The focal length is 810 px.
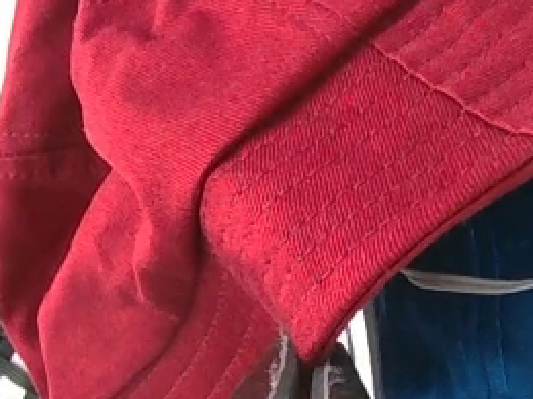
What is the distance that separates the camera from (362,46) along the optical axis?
0.147 metres

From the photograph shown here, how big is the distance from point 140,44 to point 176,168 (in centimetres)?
3.1

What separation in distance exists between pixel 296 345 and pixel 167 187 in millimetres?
41

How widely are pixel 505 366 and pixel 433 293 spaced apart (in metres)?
0.022

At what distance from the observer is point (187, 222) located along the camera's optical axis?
0.154 m

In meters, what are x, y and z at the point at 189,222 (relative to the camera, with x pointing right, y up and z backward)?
(-0.014, -0.005, -0.154)

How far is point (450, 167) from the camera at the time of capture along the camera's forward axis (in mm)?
129

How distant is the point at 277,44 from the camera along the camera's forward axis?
0.494 feet

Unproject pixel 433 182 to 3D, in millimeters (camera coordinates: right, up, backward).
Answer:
(27, 3, -129)

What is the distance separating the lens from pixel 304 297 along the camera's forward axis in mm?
131

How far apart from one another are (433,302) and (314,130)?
4.9cm

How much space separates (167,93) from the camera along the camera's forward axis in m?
0.158

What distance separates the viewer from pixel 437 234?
12.5 centimetres

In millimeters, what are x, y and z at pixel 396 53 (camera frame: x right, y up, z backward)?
(23, 26, -143)

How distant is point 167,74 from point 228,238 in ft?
0.120

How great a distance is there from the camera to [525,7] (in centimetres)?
14.1

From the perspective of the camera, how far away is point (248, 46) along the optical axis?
0.504 ft
